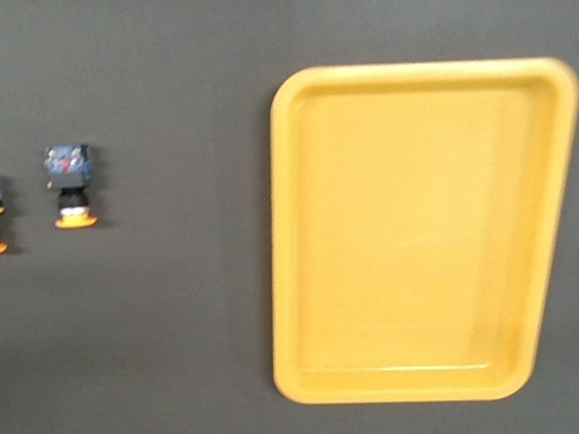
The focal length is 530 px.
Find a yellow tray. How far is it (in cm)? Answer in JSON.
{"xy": [420, 173], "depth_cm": 50.3}
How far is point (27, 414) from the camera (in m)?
0.617
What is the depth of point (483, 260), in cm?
52.9
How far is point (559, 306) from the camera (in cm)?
54.3
